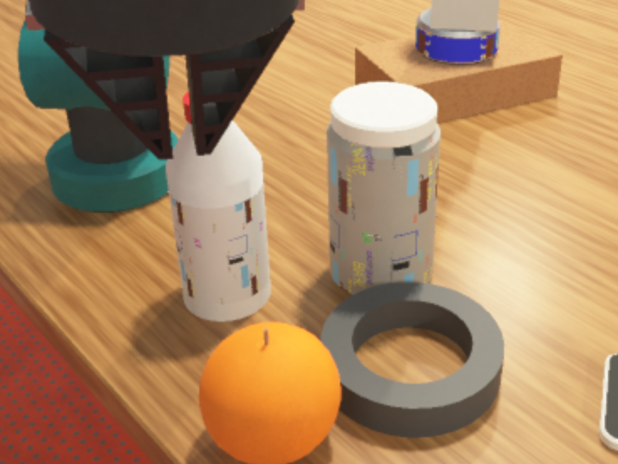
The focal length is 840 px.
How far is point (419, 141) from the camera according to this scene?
53.5cm

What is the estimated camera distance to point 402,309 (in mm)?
569

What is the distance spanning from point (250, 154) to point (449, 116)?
334 millimetres

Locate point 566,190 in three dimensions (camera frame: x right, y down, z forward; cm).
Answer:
(22.2, -3.6, 71.3)

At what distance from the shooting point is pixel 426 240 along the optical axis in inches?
22.86

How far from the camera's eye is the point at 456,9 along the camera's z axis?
0.79 meters

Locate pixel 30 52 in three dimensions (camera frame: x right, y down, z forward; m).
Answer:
(-0.210, -0.136, 0.650)

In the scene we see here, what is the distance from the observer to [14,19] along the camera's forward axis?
42.59 inches

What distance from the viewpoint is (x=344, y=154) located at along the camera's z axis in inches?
21.25

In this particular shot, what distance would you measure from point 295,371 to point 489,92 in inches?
18.31

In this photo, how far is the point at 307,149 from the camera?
78.4 centimetres

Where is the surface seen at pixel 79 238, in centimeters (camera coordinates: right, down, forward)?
(-17.9, 0.5, 68.0)

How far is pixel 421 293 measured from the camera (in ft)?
1.87

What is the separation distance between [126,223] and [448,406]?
1.063ft

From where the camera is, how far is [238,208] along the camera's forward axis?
54.5cm
